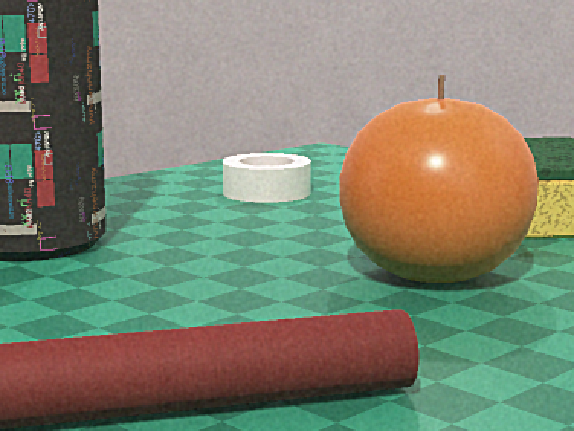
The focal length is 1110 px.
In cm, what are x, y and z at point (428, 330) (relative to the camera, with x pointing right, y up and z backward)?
(5.2, -4.3, -41.1)

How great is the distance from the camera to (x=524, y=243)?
537mm

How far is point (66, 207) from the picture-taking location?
0.50 m

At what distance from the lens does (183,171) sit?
0.71 metres

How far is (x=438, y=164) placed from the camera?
1.419 feet

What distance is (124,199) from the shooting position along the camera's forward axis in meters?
0.63

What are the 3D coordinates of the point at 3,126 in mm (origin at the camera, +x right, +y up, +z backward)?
(-123, 39, -481)

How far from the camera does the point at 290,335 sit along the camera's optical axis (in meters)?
0.33

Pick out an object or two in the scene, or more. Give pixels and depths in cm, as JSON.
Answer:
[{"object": "jar", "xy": [19, 89], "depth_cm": 47.8}]

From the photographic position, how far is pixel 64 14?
48.2cm

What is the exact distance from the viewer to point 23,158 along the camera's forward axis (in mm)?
485
